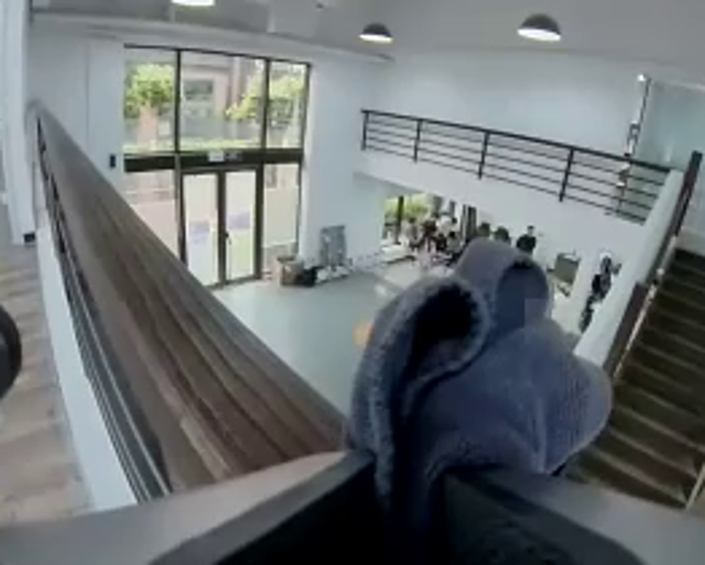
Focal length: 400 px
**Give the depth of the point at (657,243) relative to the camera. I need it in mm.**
Roughly 3663 mm.

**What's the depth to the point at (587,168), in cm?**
Somewhere near 528.4 cm.

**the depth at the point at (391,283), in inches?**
356.3 in or so.

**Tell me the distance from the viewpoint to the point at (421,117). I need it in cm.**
I'd say 730.6 cm.

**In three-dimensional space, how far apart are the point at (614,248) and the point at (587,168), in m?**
Just about 1.293 m.

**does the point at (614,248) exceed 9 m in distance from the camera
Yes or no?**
No.

